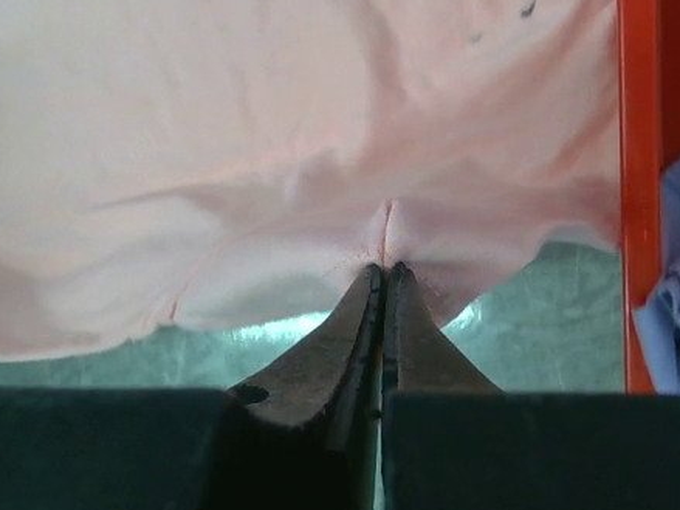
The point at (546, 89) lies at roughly 0.29 m from the camera.
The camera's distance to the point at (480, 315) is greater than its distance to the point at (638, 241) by 0.11 m.
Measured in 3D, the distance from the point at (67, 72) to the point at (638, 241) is 0.35 m.
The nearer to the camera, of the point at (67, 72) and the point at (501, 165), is the point at (501, 165).
